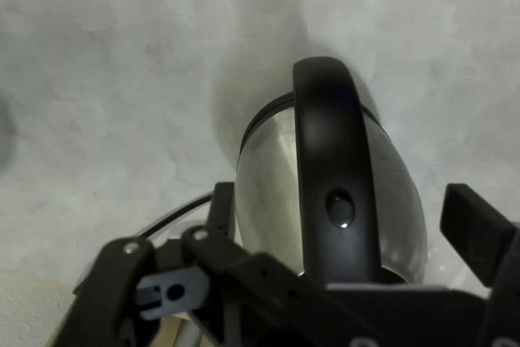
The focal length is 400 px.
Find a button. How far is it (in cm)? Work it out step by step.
Position in the image: (340, 209)
Endpoints: (333, 191), (347, 227)
Size in the image = sqrt((347 - 333)**2 + (227 - 191)**2) = 39 px
Physical size ~ 1.9 cm
Depth = focal length * physical size / size in the image = 400 * 1.9 / 39 = 19.5 cm
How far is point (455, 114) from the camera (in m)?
0.412
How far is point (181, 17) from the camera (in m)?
0.380
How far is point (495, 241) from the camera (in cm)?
12.7
